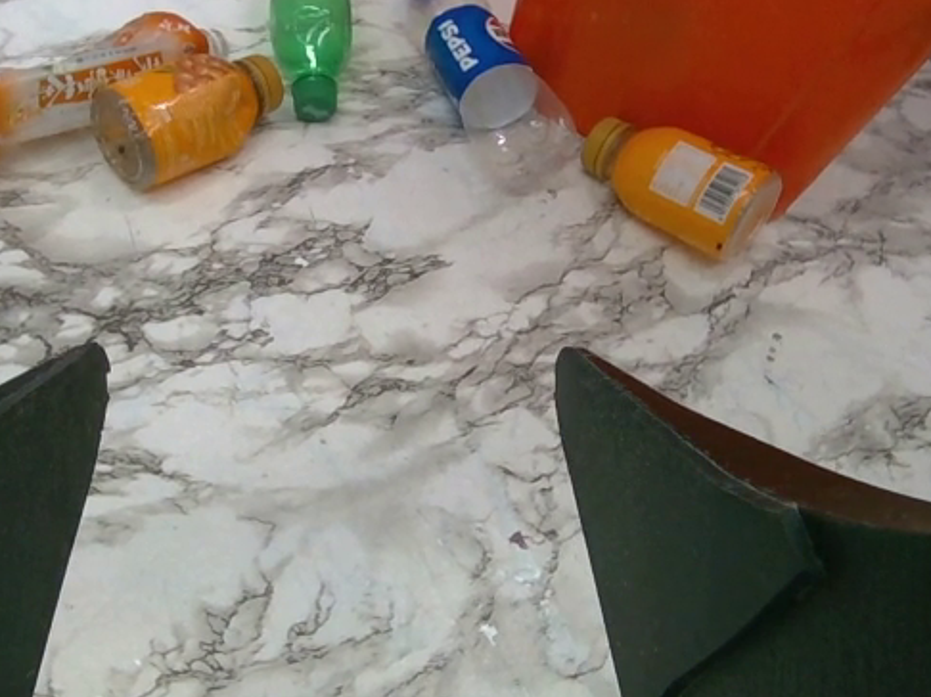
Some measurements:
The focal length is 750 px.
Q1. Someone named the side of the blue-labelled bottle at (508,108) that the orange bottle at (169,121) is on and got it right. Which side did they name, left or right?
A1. Left.

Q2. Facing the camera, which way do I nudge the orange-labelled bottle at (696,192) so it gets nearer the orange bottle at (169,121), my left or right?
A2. Right.

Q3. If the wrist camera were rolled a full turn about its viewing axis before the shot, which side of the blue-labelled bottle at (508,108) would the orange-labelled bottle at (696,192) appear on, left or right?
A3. Right.

